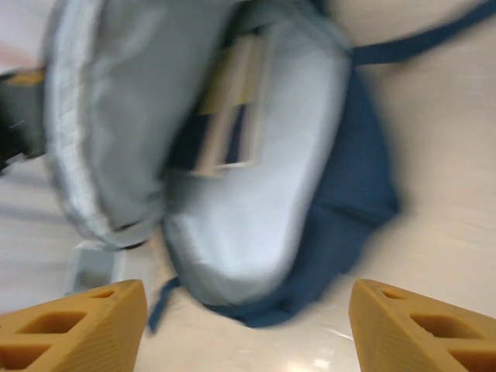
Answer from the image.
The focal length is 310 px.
### you need to point at the dark strap located at (400, 49) - up or down in your camera picture? Tell me briefly.
Camera frame says up.

### In the approach direction, what's the distance between the fingertips and the bag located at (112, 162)? Tell me briefly.
Approximately 0.156 meters.

### Let me know the depth of the dark strap located at (400, 49). Tell me briefly.
Estimated at 0.295 meters.

### Left or right of the gripper: the dark strap located at (400, 49)? Tell me briefly.
The answer is right.

### For alignment with the bag, would you move the gripper left or right? Tell me briefly.
Should be left.

